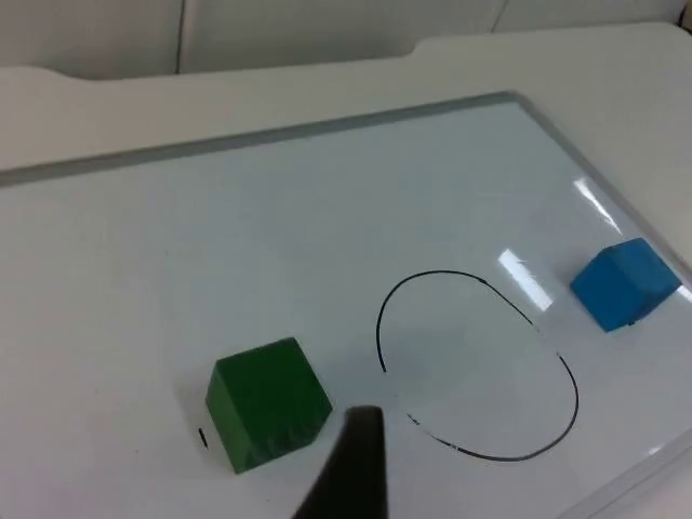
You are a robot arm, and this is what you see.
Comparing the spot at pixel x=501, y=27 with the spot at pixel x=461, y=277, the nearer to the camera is the spot at pixel x=461, y=277.
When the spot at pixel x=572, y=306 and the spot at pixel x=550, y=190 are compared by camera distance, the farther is the spot at pixel x=550, y=190.
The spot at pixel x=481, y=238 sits 55.7 centimetres from the camera.
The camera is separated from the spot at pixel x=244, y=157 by 54.0 centimetres.
